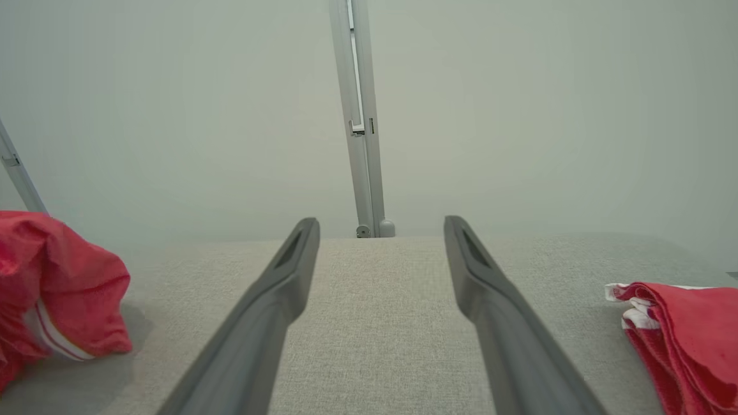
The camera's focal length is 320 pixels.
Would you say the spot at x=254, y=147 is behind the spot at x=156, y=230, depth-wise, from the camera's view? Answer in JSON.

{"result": false}

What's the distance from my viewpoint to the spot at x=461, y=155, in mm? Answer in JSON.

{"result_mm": 710}

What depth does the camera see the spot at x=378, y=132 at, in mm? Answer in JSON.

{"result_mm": 715}

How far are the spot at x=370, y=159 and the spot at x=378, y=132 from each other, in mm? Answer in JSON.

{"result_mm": 67}

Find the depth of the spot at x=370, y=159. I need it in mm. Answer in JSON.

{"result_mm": 742}

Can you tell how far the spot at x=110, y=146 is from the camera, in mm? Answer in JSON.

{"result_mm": 802}

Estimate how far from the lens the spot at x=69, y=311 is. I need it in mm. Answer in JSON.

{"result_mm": 277}

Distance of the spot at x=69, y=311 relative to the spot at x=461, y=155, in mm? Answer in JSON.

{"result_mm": 681}

